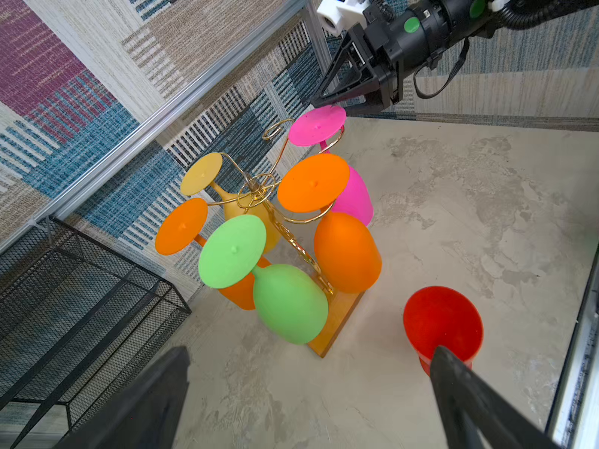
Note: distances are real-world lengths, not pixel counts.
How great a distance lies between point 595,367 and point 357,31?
50.3 cm

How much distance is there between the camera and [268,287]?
28.8 cm

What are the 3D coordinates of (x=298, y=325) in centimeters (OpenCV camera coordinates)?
(-0.1, 11.3, 30.7)

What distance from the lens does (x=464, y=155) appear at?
1.973 feet

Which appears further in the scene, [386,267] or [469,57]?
[469,57]

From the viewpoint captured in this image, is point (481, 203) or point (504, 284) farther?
point (481, 203)

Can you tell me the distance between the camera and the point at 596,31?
1.404ft

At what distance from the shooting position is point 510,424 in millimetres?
63

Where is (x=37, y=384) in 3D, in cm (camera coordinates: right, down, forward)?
(-56.6, 32.4, 57.2)

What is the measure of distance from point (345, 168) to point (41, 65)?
559 millimetres

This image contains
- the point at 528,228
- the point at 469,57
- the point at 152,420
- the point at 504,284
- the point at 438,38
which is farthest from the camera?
the point at 469,57

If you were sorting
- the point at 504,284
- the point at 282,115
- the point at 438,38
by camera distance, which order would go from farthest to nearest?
the point at 282,115 > the point at 504,284 > the point at 438,38

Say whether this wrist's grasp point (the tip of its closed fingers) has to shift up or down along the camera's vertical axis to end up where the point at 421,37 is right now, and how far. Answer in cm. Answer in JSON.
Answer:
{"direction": "up", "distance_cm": 23.2}

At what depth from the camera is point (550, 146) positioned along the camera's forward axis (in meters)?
0.52

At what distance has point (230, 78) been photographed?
2.188 ft

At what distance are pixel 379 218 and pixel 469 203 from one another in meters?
0.19

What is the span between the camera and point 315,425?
1.428 ft

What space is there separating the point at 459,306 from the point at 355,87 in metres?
0.27

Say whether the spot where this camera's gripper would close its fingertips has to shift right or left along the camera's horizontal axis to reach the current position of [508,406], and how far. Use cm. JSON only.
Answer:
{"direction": "right", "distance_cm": 5.4}

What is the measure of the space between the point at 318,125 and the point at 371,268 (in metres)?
0.18

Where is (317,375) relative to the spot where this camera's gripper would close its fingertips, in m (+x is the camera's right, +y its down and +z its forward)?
(0.032, 0.214, 0.380)

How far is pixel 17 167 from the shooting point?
0.46 metres

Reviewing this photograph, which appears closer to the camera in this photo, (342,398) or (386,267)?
(342,398)

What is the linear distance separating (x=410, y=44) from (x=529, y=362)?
0.43 meters

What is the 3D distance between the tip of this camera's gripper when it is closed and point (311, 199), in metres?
0.16

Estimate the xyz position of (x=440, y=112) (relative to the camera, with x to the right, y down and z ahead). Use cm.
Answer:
(42.3, -31.5, 72.9)

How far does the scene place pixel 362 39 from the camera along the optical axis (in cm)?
26.7
